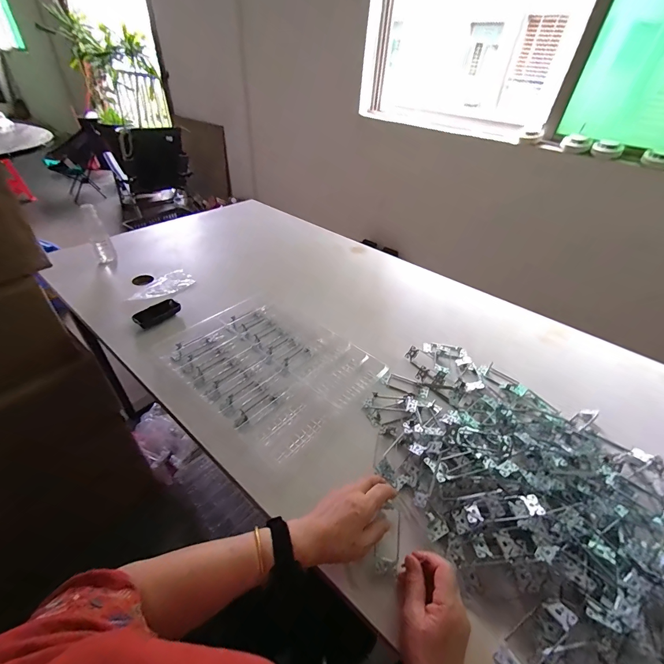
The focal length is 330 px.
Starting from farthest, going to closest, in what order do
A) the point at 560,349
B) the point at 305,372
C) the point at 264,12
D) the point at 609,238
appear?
the point at 264,12
the point at 609,238
the point at 560,349
the point at 305,372

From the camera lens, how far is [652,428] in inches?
27.88

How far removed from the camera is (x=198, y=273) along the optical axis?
1.02 meters

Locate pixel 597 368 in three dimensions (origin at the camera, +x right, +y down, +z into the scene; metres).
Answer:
(0.657, 0.091, 0.806)

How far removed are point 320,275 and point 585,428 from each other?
29.92 inches

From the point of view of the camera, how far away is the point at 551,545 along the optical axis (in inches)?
17.60

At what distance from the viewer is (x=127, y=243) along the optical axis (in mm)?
1119

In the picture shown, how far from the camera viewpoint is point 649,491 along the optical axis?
1.770ft

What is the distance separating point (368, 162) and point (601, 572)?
1.46m

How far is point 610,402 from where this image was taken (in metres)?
0.75

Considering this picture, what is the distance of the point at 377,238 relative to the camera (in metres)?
1.70

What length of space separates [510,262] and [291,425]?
1.48 metres

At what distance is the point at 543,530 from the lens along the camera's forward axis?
458 mm

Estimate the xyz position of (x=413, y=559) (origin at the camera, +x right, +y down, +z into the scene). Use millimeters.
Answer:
(106, 296, 424)

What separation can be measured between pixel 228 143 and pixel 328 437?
2408 mm

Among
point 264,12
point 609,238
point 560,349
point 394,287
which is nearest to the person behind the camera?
point 560,349

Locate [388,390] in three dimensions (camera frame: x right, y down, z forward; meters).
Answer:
(0.124, 0.128, 0.711)

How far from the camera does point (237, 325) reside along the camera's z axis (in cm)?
81.4

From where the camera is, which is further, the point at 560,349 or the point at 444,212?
the point at 444,212

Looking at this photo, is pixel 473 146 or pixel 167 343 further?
pixel 473 146

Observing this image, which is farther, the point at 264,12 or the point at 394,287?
the point at 264,12

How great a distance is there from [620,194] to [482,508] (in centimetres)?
144.2

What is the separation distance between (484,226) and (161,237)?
1.43m
